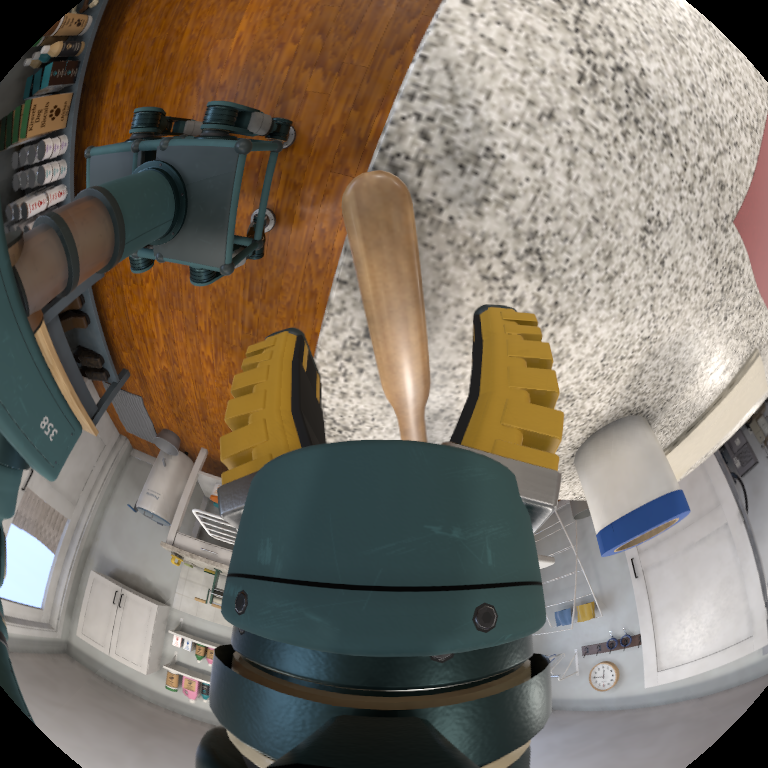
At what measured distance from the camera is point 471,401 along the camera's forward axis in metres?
0.076

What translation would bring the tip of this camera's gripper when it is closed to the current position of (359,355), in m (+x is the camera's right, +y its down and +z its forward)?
(-0.020, -0.010, 0.087)

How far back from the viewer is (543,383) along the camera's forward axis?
0.235 ft

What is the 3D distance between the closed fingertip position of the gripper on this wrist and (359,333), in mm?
80

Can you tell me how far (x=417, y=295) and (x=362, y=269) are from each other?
0.094ft

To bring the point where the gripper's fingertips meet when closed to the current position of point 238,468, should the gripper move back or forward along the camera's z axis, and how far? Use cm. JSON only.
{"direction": "back", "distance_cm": 5.1}

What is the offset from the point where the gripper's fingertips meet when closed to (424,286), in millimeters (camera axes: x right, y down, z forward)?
(21, -48, 49)

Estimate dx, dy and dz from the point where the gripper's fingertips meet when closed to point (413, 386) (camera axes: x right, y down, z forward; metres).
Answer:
(0.015, 0.012, 0.056)

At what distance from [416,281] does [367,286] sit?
23 mm

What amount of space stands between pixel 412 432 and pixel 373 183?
0.157m

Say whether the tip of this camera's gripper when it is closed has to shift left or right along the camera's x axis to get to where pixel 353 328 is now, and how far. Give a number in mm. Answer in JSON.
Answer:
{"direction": "left", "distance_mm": 23}

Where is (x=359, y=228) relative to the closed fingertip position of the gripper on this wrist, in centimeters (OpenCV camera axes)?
(-1.3, -5.5, -0.6)

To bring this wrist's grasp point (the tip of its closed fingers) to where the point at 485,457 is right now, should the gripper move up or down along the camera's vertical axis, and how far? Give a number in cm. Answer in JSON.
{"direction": "down", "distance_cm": 2.4}

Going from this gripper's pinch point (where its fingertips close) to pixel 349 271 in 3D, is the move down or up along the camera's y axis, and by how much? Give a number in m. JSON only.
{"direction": "up", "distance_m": 0.055}

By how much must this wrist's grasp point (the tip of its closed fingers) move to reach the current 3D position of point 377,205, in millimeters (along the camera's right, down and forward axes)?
(-5, -62, -13)

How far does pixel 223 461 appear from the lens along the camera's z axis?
7.1 cm

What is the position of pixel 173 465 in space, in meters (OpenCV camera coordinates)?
(-1.707, 0.661, 1.899)

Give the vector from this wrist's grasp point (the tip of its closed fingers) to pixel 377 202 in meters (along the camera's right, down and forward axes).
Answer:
(-0.005, -0.063, -0.014)

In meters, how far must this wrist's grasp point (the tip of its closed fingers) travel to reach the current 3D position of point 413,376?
0.053

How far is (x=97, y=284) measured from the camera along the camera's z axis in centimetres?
99.3
